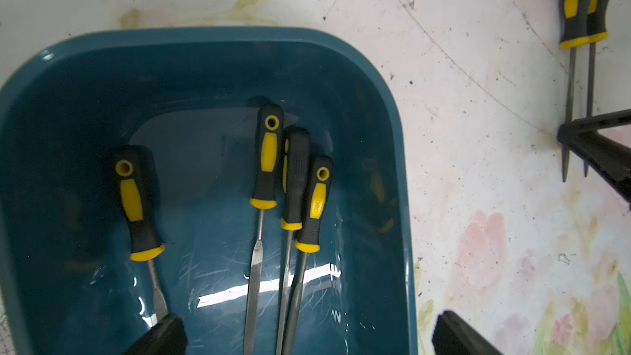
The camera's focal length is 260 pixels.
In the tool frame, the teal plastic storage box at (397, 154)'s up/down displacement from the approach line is 0.040 metres up.
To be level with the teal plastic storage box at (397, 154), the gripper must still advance 0.058 metres.
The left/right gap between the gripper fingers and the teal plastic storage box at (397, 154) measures 0.043 metres to the right.
